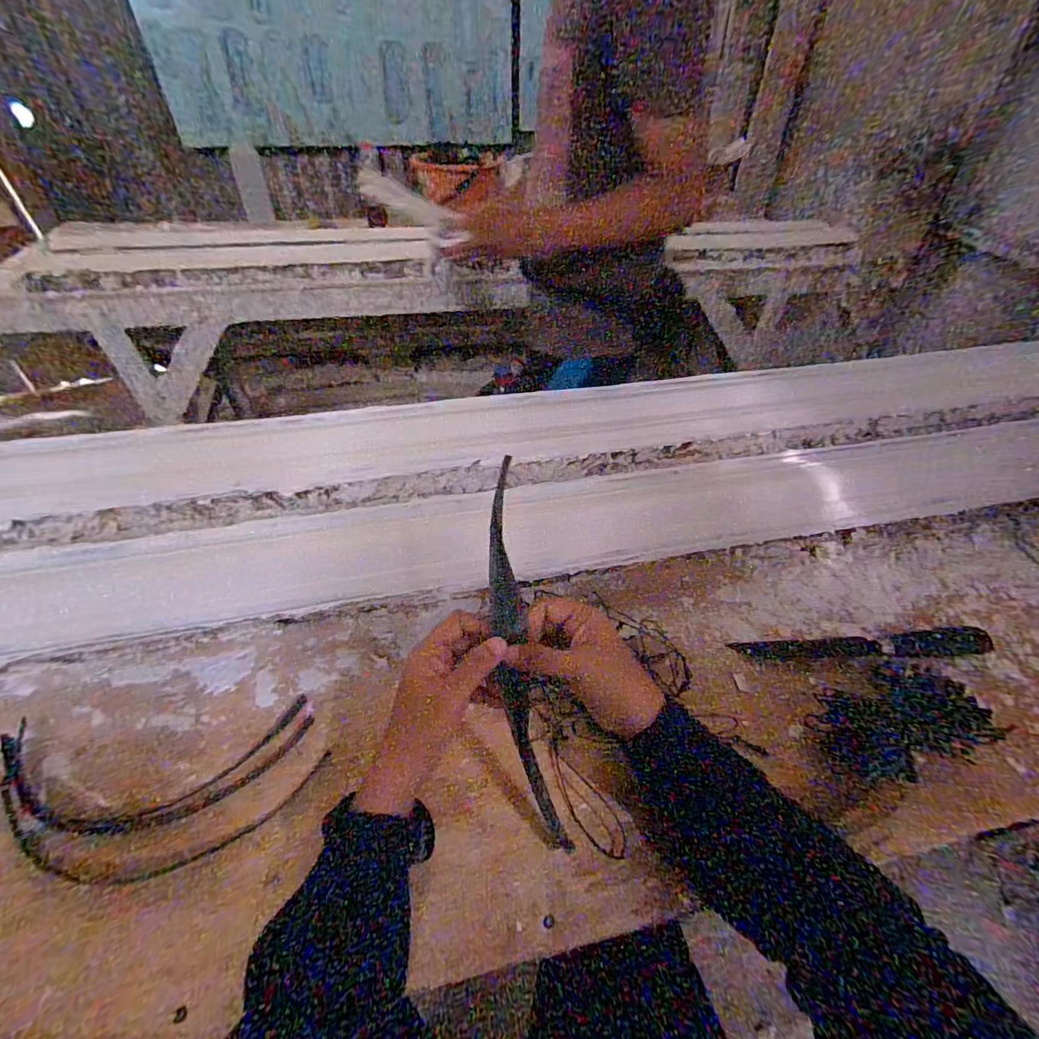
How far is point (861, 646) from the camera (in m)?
0.47
